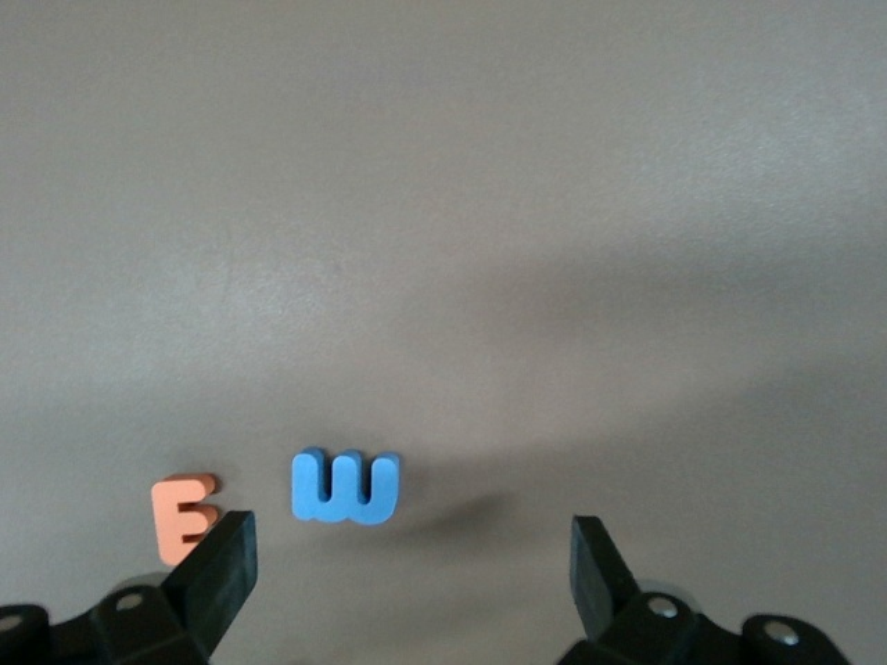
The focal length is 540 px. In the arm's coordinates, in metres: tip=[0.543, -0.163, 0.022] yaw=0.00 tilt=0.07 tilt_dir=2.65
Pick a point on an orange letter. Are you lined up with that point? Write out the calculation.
Orange letter: at (185, 517)
Spot straight below the gripper: (424, 506)
Error right in the image ≈ -0.086 m
Error up in the image ≈ -0.002 m
Image right, in the arm's axes = (cos(yaw), sin(yaw)) = (cos(0.00), sin(0.00)) = (1.000, 0.000)
Image up, in the arm's axes = (-sin(yaw), cos(yaw)) = (0.000, 1.000)
Move = error right × image right + error up × image up = -0.086 × (1.000, 0.000) + (-0.002) × (0.000, 1.000) = (-0.086, -0.002) m
Target = tip + move = (0.543, -0.163) + (-0.086, -0.002) = (0.457, -0.165) m
Distance to move = √((-0.086)² + (-0.002)²) = 0.086 m
Lined up (within 0.02 m)? 0.086 ≥ 0.02, so no
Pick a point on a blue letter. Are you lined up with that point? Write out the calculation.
Blue letter: at (344, 485)
Spot straight below the gripper: (424, 506)
Error right in the image ≈ -0.027 m
Error up in the image ≈ 0.010 m
Image right, in the arm's axes = (cos(yaw), sin(yaw)) = (cos(0.00), sin(0.00)) = (1.000, 0.000)
Image up, in the arm's axes = (-sin(yaw), cos(yaw)) = (0.000, 1.000)
Move = error right × image right + error up × image up = -0.027 × (1.000, 0.000) + 0.010 × (0.000, 1.000) = (-0.027, 0.010) m
Target = tip + move = (0.543, -0.163) + (-0.027, 0.010) = (0.516, -0.153) m
Distance to move = √((-0.027)² + 0.010²) = 0.029 m
Lined up (within 0.02 m)? 0.029 ≥ 0.02, so no
